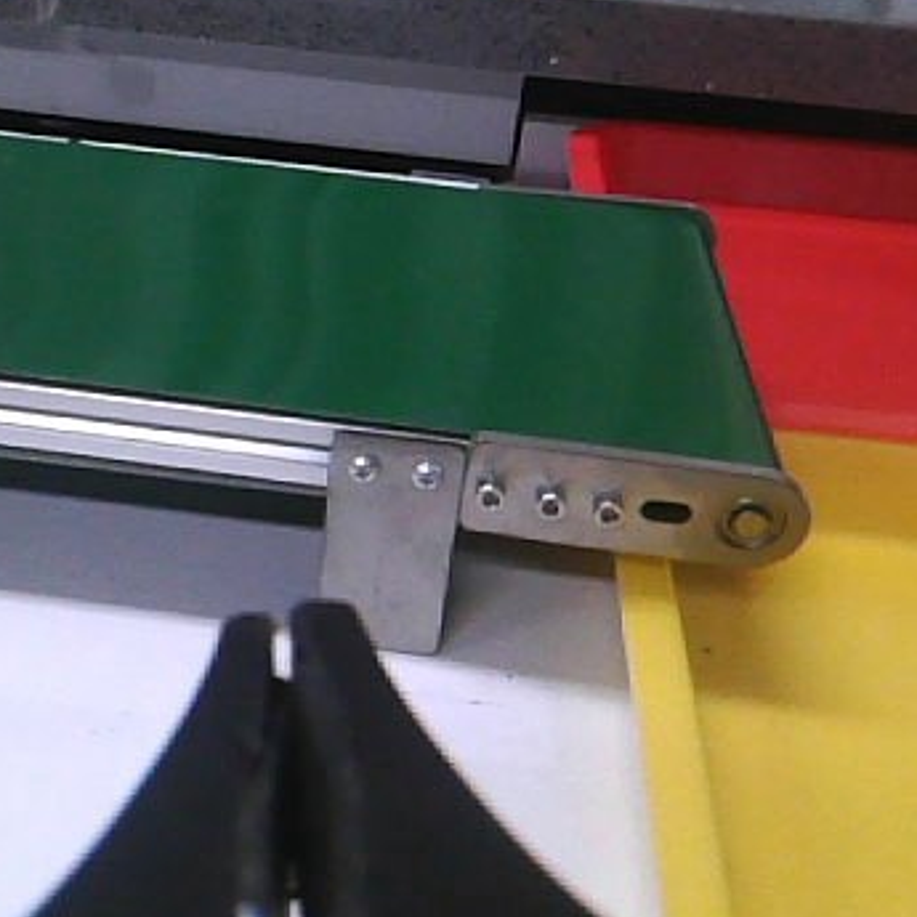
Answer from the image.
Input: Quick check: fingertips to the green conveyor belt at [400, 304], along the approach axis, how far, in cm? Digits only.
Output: 25.4
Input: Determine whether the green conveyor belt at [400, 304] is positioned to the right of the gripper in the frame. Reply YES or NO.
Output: YES
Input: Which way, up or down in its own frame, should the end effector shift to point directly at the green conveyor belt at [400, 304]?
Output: down
